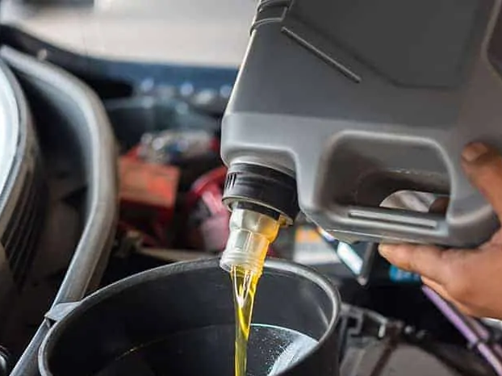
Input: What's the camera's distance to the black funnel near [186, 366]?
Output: 0.993 m
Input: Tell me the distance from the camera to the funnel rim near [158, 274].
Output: 0.955 m
